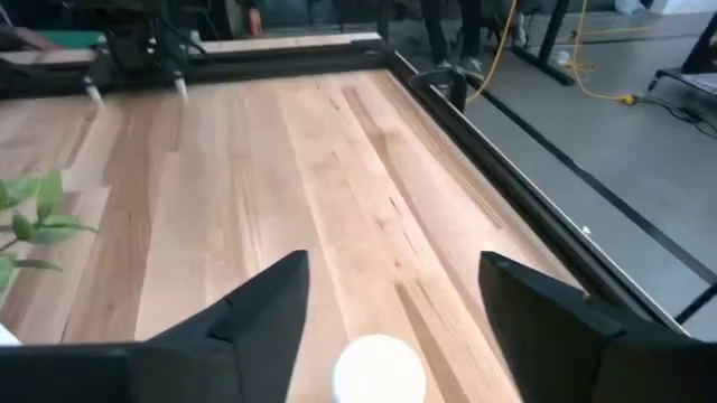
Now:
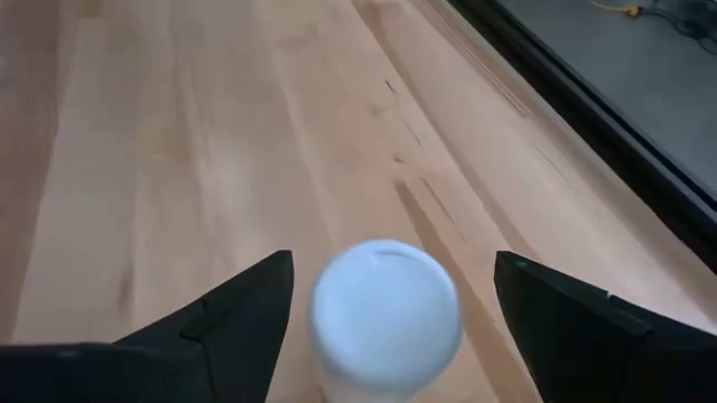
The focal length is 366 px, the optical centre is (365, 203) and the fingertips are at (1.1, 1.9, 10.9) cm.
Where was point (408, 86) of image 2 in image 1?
[407, 202]
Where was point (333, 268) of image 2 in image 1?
[346, 350]
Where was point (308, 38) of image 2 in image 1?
[330, 163]
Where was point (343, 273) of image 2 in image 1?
[352, 354]
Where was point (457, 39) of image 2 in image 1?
[447, 161]
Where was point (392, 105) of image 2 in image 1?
[394, 219]
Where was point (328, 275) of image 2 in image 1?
[342, 356]
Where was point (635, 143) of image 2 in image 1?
[586, 254]
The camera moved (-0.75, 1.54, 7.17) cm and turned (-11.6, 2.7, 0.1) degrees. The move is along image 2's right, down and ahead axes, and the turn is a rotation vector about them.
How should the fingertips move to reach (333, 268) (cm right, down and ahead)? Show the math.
Same point in image 1: (346, 350)
Lens distortion: small
Corrected for the turn = (346, 350) rotated by (11.6, -2.7, -0.1) degrees = (330, 270)
Parallax in x = 330 - 333 = -3 px, too small to triangulate
Estimated depth ≈ 9.3 cm
Right of the camera = (x - centre x) × depth / focal length = (333 - 365) × 9.3 / 366 = -0.8 cm
Down from the camera = (y - centre y) × depth / focal length = (268 - 203) × 9.3 / 366 = 1.7 cm
Offset = (right, down, depth) - fingertips = (-0.8, 1.7, 9.3) - (1.1, 1.9, 10.9) = (-1.9, -0.2, -1.6) cm
Would closing now pinch that exact spot? yes
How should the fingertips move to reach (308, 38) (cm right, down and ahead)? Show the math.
Same point in image 1: (330, 163)
Lens distortion: small
Corrected for the turn = (330, 163) rotated by (11.6, -2.7, -0.1) degrees = (310, 85)
Parallax in y = 85 - 38 = 47 px
Pixels from centre = 85 - 203 = -118 px
Depth = (focal length × move down - pixels from centre × move ahead) / parallax = (366 × 1.54 - (-118) × 7.17) / 47 = (563.64 - (-846.06)) / 47 = 1409.7 / 47 = 30.0 cm
Right of the camera = (x - centre x) × depth / focal length = (308 - 365) × 30.0 / 366 = -4.7 cm
Down from the camera = (y - centre y) × depth / focal length = (38 - 203) × 30.0 / 366 = -13.5 cm
Offset = (right, down, depth) - fingertips = (-4.7, -13.5, 30.0) - (1.1, 1.9, 10.9) = (-5.8, -15.4, 19.1) cm
Would closing now pinch that exact spot? no
